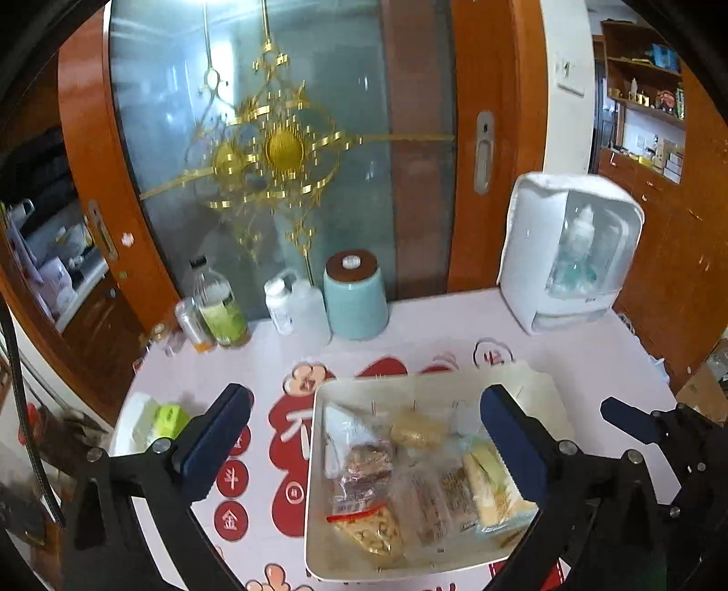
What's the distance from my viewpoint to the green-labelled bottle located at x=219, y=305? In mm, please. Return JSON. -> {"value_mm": 445}
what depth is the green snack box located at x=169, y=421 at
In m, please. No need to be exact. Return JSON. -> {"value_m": 0.32}
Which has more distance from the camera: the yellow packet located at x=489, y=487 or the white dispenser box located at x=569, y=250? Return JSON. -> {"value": "white dispenser box"}
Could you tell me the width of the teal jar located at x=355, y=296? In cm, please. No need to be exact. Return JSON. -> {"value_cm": 10}
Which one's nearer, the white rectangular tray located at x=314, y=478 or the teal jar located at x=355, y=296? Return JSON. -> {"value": "white rectangular tray"}
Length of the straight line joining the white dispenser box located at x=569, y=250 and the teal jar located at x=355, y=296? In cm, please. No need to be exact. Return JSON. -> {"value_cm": 38}
